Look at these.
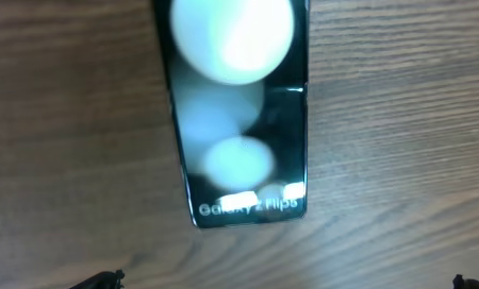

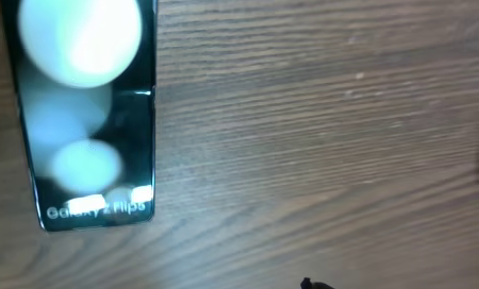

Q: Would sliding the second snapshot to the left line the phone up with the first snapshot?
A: no
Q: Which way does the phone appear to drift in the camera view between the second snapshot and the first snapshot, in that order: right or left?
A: right
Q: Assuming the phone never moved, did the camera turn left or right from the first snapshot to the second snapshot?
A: right
